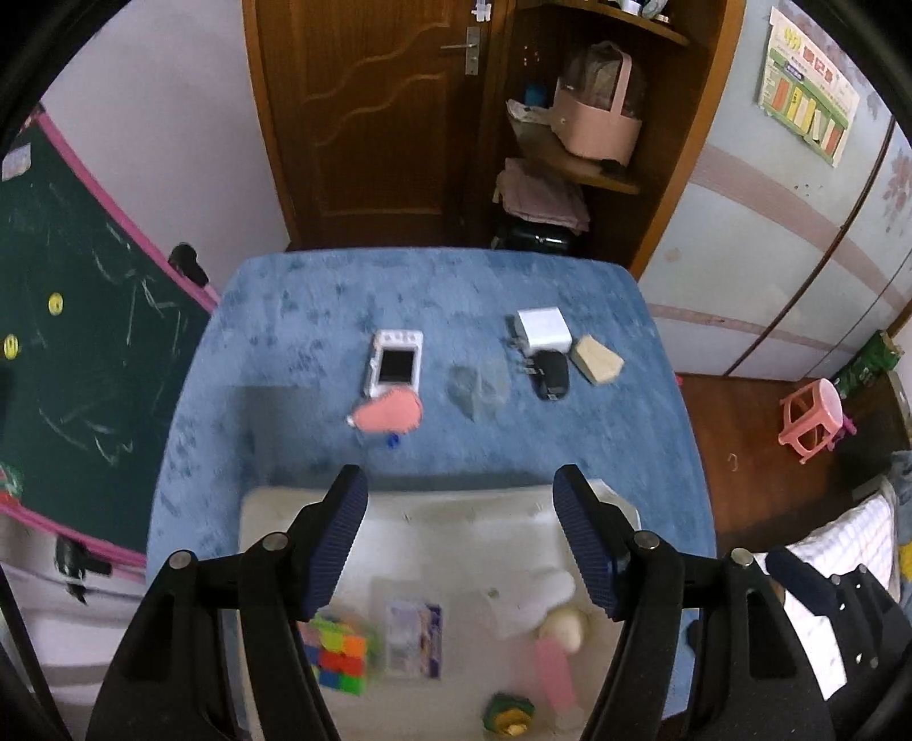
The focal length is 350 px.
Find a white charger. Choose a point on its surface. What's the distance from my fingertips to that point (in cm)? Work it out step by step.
Where the fingertips would meet: pixel (456, 472), depth: about 13.1 cm
White charger: pixel (540, 328), depth: about 40.3 cm
Forward = object depth - fingertip depth = 40.3 - 13.1 = 27.2 cm
Right of the fingertips: about 9.8 cm
Down from the fingertips: about -9.7 cm
Distance = sqrt(forward^2 + right^2 + down^2) = sqrt(27.2^2 + 9.8^2 + (-9.7)^2) = 30.5 cm
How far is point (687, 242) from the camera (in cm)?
71.2
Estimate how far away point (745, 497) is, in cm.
97.2
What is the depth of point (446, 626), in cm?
25.8
